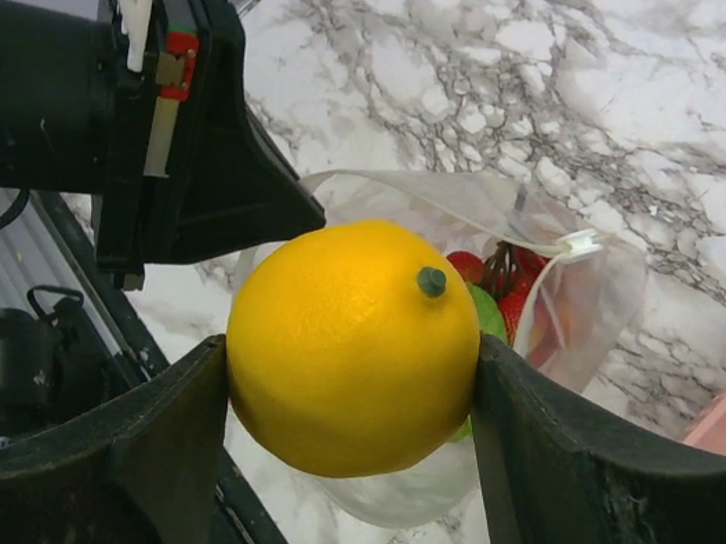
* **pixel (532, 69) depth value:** 49.3 centimetres
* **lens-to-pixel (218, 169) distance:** 20.2 centimetres
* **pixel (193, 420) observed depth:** 10.6 centimetres
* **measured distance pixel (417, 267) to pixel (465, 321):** 1.7 centimetres
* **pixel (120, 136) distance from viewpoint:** 15.6 centimetres
